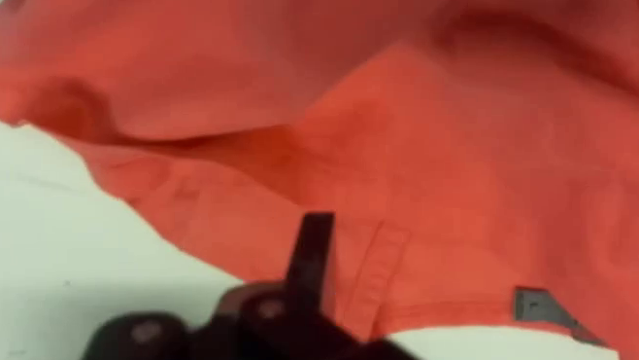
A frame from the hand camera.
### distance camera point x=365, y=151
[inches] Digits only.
10.6

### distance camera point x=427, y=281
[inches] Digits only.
11.5

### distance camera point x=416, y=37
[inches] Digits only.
9.1

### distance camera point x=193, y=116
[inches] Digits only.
9.8

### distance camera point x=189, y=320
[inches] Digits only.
13.8

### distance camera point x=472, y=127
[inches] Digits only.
9.6

